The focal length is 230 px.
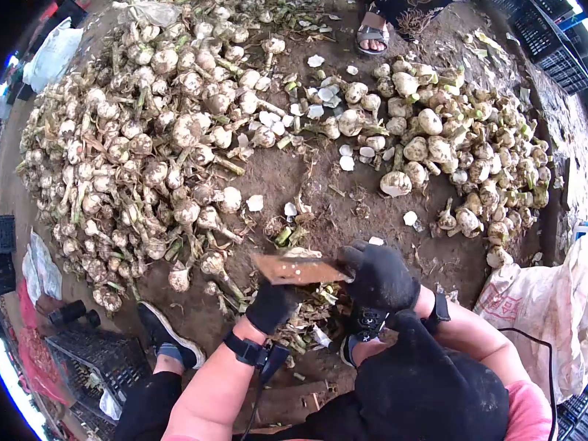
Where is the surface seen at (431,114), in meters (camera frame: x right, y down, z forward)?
(0.268, -0.217, 0.354)

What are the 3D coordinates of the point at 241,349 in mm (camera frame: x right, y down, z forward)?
(-80, 185, 282)

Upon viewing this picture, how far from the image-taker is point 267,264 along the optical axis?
0.756ft

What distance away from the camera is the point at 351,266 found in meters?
0.272

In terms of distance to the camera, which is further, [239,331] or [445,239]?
[445,239]

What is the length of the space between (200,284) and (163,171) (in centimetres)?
29.0

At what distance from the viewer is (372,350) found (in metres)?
0.369

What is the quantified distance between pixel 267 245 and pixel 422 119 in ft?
1.393

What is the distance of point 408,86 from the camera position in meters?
0.369

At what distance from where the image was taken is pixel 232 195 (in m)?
0.461

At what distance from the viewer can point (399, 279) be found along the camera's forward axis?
0.860ft

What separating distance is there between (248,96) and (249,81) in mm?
47

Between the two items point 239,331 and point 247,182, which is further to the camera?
point 247,182

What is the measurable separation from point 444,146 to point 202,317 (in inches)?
27.14

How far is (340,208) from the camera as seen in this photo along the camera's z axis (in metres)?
0.474

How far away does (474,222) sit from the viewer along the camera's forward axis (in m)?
0.383

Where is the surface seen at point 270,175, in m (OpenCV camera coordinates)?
(-0.053, -0.098, 0.484)

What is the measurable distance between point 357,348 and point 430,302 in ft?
0.708

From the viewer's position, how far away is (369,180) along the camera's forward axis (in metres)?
0.465

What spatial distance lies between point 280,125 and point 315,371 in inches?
24.59
